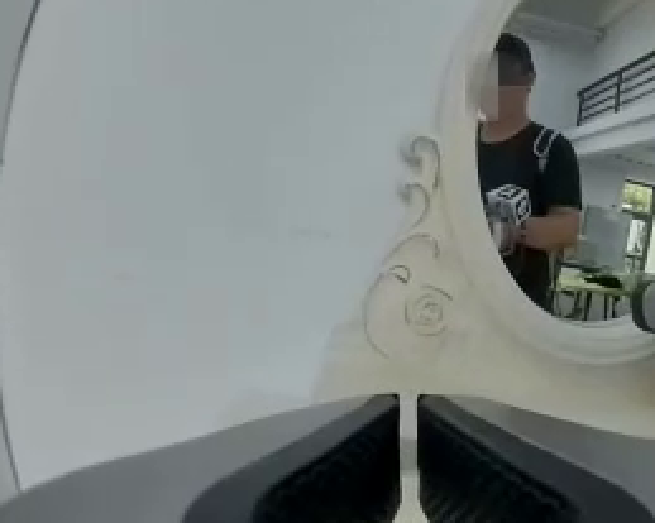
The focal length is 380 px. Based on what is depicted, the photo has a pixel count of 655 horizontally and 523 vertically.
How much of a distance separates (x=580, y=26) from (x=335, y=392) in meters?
0.65

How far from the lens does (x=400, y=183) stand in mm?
493

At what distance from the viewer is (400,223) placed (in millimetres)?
497

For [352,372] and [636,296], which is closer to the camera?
[636,296]

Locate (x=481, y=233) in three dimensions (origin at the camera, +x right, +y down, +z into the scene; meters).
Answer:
(0.195, -0.033, 0.458)

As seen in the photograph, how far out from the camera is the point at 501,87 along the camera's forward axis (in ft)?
1.48

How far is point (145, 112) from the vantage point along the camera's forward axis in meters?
0.58

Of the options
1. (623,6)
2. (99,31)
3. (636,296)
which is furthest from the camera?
(99,31)

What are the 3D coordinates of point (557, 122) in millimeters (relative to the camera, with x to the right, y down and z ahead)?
(325, -198, 455)

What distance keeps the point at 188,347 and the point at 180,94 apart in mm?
389

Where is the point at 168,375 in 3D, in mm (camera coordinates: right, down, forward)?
(-264, 188, 634)

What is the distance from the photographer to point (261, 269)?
0.57 meters

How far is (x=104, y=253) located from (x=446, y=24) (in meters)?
0.64

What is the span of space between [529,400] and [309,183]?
0.44 m

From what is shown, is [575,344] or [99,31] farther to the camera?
[99,31]

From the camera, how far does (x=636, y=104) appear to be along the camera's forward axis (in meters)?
0.42

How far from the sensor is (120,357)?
653 mm

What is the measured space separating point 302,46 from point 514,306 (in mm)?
471

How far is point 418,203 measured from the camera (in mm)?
476

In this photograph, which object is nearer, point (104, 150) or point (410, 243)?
point (410, 243)

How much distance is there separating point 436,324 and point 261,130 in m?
0.36

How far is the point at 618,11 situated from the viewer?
1.297 feet

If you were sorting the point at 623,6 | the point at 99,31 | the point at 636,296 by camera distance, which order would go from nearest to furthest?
1. the point at 636,296
2. the point at 623,6
3. the point at 99,31
